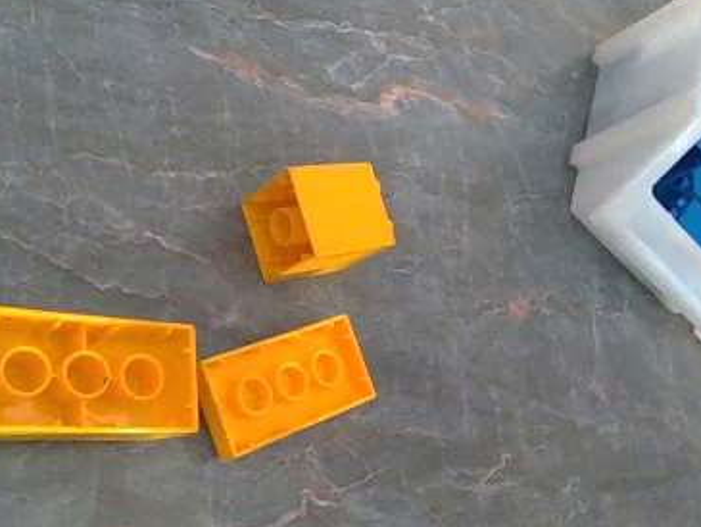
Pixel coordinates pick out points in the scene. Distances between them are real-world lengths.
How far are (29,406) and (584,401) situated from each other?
0.269 m

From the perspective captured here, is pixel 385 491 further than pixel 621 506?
No

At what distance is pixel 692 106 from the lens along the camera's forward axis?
1.204ft

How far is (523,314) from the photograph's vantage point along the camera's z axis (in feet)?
1.185

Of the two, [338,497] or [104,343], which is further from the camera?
[338,497]

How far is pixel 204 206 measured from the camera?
26.4 cm

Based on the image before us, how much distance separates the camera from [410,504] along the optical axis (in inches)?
11.07

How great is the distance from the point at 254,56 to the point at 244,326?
0.111 m

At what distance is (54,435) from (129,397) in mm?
22

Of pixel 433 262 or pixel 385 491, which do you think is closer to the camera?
pixel 385 491

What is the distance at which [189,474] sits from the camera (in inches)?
9.02

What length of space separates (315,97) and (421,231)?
2.86 inches

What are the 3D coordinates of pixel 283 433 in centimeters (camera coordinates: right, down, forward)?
(-2.2, 5.5, 24.0)

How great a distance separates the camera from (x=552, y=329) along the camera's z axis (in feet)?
1.220

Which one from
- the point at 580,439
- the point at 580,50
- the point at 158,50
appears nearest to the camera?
the point at 158,50

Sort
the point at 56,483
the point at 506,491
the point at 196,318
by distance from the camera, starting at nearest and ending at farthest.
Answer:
the point at 56,483 < the point at 196,318 < the point at 506,491

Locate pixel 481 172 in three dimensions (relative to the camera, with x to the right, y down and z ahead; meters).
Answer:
(0.063, -0.044, 0.374)

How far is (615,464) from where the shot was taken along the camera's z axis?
371mm

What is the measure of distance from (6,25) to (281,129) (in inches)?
4.11

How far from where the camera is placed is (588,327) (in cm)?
39.2

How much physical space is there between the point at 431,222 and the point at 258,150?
9.0cm

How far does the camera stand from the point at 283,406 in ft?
0.818

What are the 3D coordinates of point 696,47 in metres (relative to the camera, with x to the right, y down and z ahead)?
(0.176, -0.110, 0.402)
